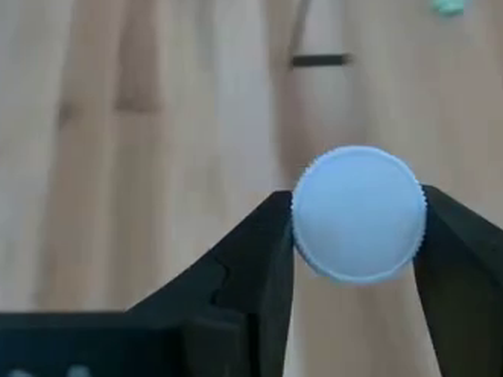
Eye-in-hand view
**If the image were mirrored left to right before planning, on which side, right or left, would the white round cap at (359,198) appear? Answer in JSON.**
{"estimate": "left"}

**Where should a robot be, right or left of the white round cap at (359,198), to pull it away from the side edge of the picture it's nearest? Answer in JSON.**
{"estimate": "left"}

